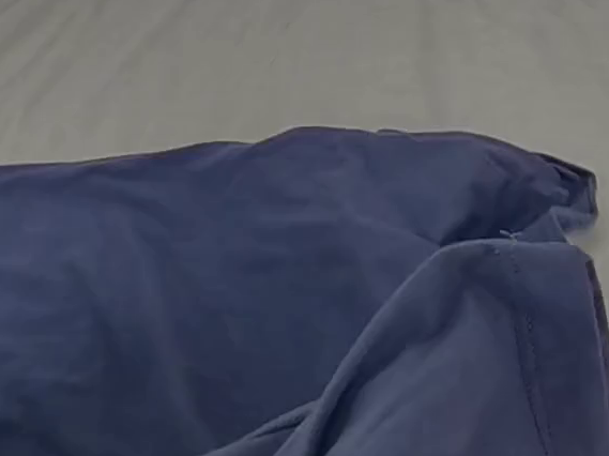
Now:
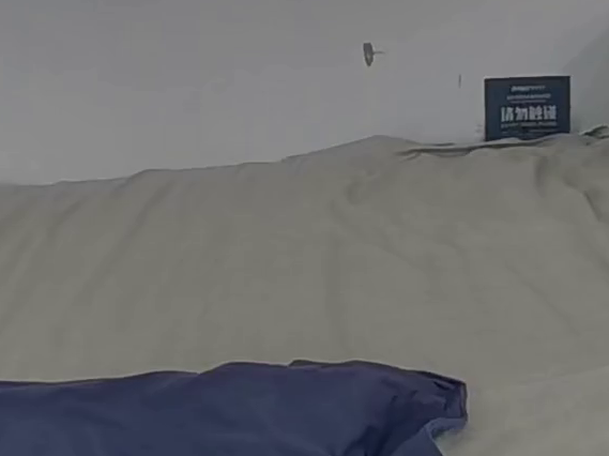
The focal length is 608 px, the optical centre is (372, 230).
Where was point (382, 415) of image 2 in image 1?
[491, 203]
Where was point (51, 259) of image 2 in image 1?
[96, 32]
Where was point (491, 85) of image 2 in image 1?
out of view
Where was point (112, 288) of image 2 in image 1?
[162, 57]
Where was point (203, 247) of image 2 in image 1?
[270, 12]
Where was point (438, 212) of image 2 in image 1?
out of view
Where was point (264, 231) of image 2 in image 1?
out of view
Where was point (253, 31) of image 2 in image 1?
out of view
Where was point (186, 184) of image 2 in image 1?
out of view
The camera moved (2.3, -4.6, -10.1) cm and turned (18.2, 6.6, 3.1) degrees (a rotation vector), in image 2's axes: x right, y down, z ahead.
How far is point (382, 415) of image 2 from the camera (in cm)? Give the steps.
Same point in image 1: (491, 203)
Lens distortion: too large to triangulate
Depth by eye ≈ 41.0 cm
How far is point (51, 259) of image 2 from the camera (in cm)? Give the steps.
Same point in image 1: (96, 32)
Lens distortion: too large to triangulate
Depth by eye ≈ 75.1 cm
